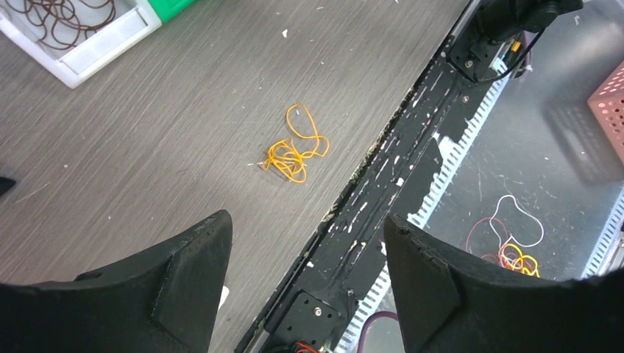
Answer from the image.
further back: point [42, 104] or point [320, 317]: Point [320, 317].
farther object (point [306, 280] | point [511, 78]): Point [511, 78].
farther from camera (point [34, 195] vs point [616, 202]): Point [616, 202].
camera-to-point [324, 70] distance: 0.441m.
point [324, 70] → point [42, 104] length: 0.335m.
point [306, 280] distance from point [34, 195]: 0.332m.
